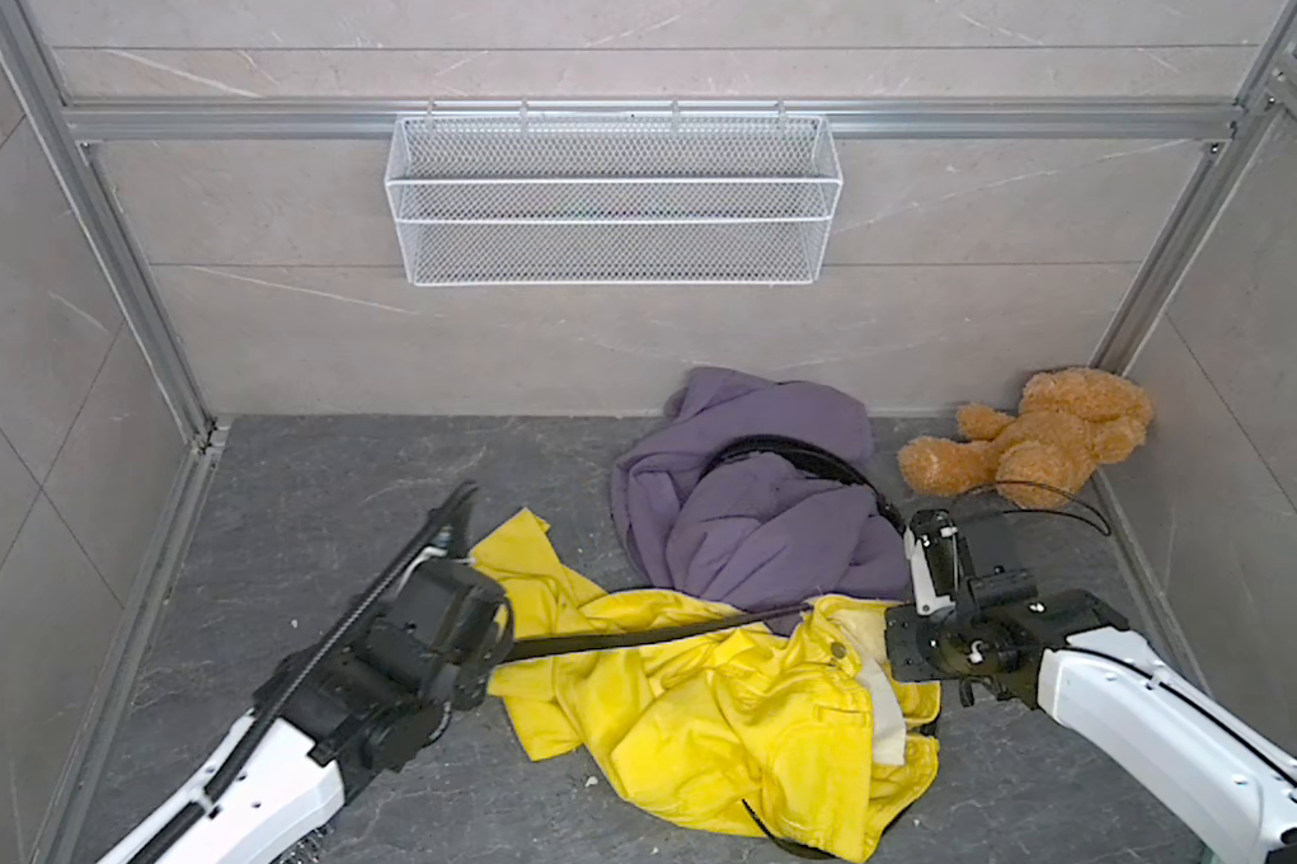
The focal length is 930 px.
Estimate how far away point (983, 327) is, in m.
1.161
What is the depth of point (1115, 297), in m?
1.122
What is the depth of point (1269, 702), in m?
0.937
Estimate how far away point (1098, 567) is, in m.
1.089
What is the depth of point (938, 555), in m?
0.710
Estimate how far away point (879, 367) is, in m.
1.213
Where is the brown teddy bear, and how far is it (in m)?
(1067, 426), 1.109 m
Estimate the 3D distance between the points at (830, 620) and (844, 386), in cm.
45.3
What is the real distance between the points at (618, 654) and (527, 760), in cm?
13.9
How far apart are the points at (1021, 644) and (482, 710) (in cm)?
54.7
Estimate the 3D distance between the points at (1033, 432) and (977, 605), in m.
0.519
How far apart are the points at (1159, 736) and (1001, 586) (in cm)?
17.5
